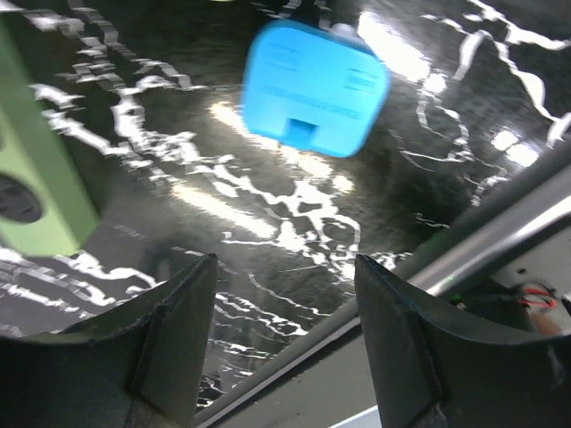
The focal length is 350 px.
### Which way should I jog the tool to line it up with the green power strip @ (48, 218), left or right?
It's left for the green power strip @ (48, 218).

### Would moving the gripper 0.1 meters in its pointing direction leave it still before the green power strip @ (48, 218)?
no

